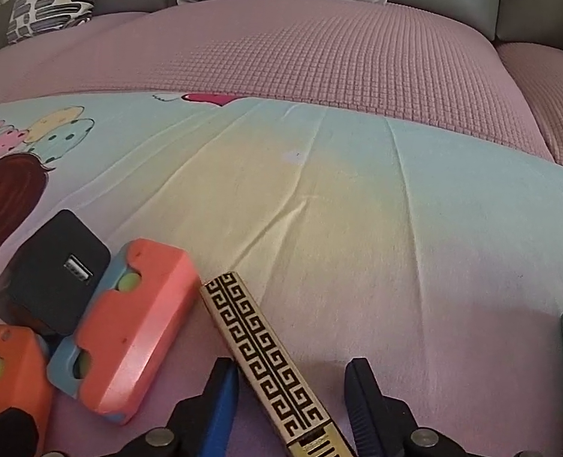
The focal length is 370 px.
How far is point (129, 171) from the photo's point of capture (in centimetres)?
20.7

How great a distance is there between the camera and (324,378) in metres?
0.118

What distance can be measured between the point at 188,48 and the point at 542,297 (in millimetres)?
424

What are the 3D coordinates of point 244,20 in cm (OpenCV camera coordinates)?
(-5.1, -29.1, 45.4)

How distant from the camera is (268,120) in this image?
237mm

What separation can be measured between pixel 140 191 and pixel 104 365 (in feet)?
0.358

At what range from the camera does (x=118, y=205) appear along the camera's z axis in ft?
0.611

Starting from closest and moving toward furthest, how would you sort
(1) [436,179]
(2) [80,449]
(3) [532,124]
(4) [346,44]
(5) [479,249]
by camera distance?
(2) [80,449] → (5) [479,249] → (1) [436,179] → (3) [532,124] → (4) [346,44]

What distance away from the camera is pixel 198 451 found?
0.229ft

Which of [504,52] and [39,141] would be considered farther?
[504,52]

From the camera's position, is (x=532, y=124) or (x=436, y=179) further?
(x=532, y=124)

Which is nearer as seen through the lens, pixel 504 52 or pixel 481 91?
pixel 481 91

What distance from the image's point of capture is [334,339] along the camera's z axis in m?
0.128

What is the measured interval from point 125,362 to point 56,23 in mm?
1033

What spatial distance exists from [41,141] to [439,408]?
0.319 metres

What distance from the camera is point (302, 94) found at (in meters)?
0.296

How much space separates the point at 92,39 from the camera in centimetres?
53.8

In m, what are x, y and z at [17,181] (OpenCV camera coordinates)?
(-0.187, -0.039, 0.213)

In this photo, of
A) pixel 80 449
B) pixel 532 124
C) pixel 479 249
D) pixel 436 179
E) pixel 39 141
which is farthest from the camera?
pixel 532 124

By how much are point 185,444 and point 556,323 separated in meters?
0.148

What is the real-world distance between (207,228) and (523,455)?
151 millimetres

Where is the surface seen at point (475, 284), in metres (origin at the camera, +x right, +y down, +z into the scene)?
(0.082, 0.022, 0.139)

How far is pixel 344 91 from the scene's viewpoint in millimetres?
295
